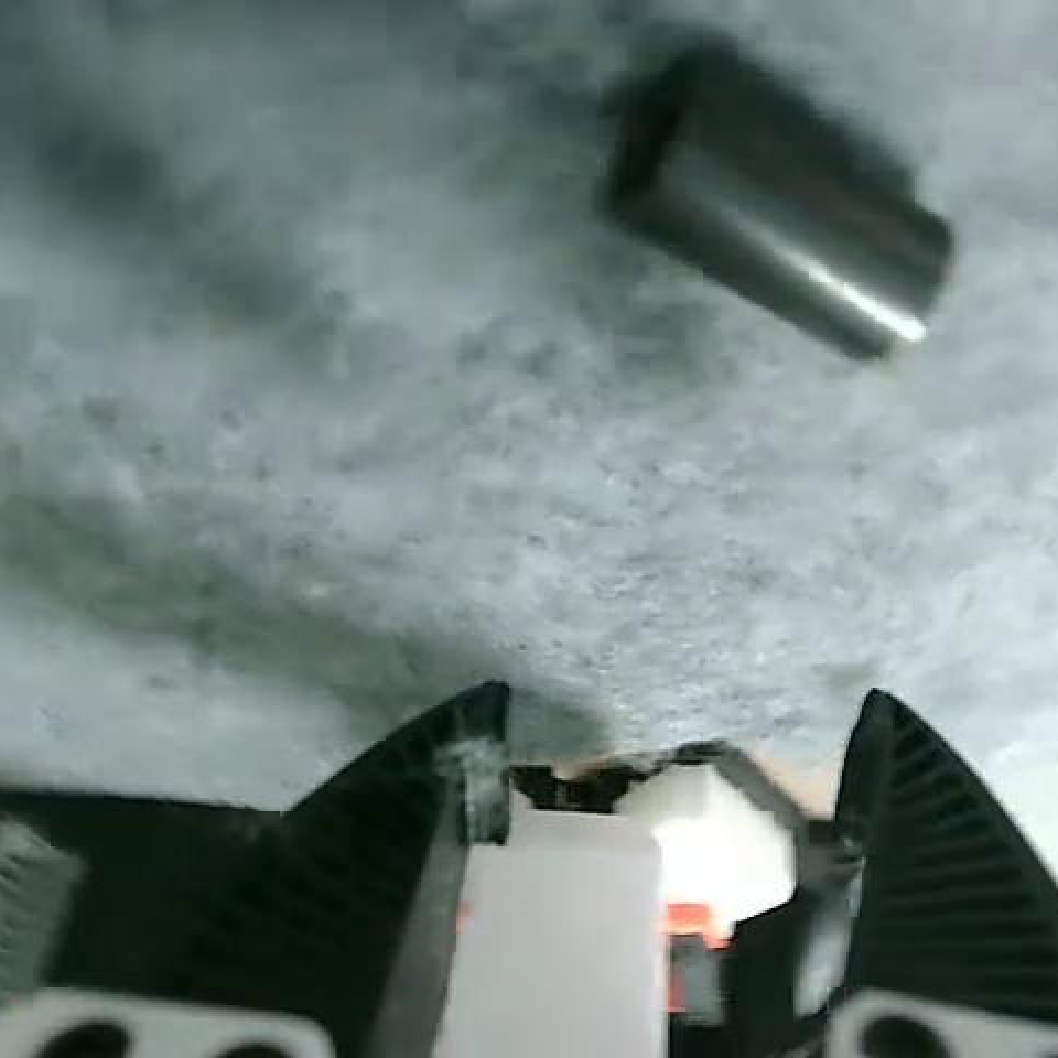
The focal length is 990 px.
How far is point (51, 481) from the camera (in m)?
0.158
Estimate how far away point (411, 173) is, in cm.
11.2
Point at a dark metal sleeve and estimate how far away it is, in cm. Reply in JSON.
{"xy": [779, 197], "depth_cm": 9.7}
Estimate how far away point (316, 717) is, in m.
0.215
